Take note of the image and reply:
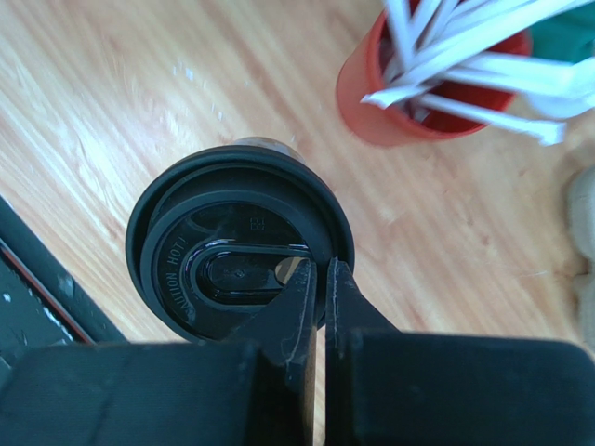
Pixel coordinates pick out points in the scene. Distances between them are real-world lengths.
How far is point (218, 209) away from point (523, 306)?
0.428 m

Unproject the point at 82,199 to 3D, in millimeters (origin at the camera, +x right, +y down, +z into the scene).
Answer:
(-208, -23, 399)

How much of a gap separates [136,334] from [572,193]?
467 mm

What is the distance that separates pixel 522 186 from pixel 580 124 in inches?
3.67

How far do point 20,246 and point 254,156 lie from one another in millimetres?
373

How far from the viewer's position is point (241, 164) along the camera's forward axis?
5.89 inches

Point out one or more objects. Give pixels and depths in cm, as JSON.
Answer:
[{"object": "table", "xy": [496, 242], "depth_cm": 43.2}]

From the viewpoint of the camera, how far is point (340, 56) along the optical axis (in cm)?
39.3

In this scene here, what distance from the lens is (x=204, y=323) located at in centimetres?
16.3

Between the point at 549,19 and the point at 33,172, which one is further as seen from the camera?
the point at 33,172

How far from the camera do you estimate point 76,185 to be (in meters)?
0.397

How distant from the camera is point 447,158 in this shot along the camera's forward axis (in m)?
0.415

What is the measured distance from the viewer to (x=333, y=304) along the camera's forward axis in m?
0.098

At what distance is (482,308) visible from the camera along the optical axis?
0.442 meters

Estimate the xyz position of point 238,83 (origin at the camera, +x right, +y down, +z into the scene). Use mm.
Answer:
(-57, -136, 392)

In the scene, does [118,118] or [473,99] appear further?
[118,118]

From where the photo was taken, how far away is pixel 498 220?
0.429 meters

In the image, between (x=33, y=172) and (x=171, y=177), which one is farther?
(x=33, y=172)
